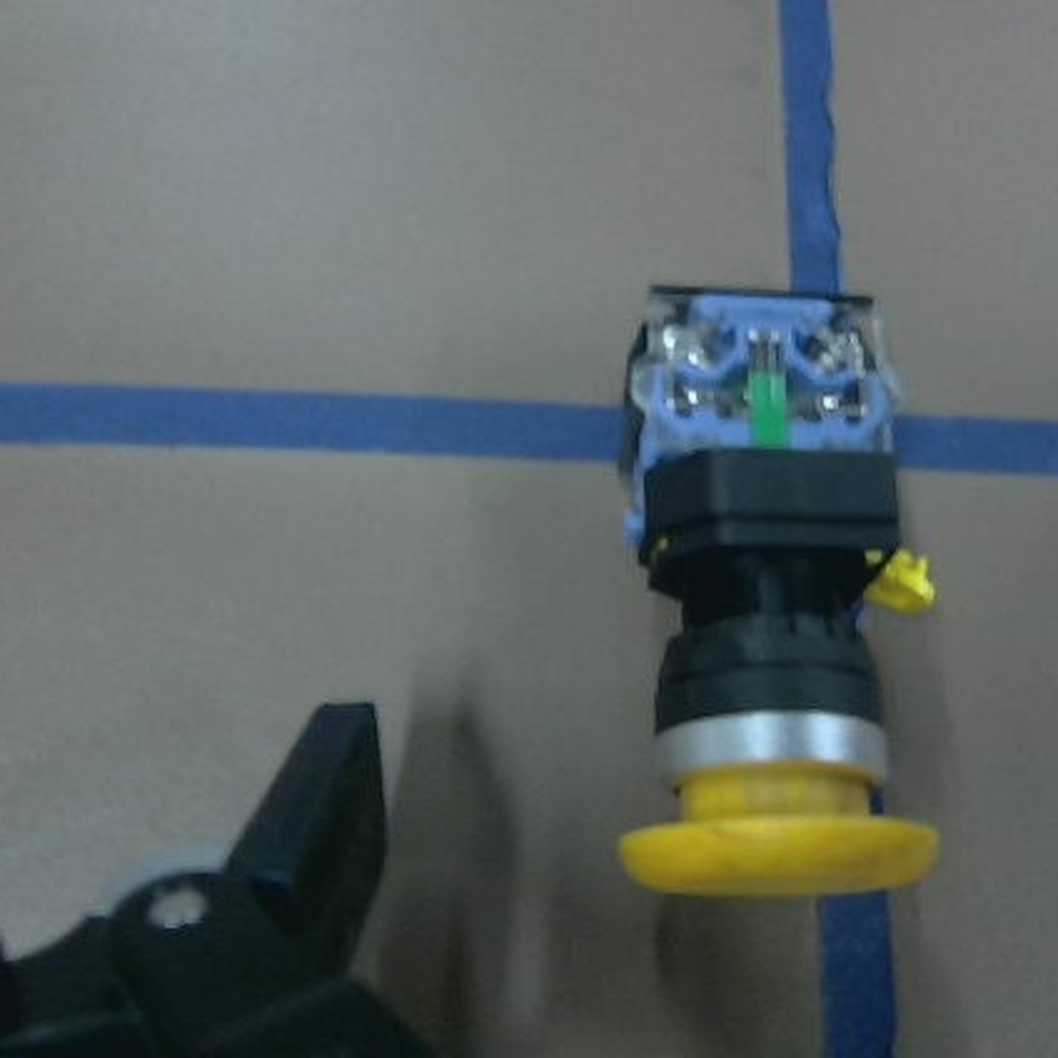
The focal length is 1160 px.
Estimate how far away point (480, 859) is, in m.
0.155
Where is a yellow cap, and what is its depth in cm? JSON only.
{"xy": [769, 827], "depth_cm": 12.7}
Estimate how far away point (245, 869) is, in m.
0.107
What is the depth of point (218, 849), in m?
0.150
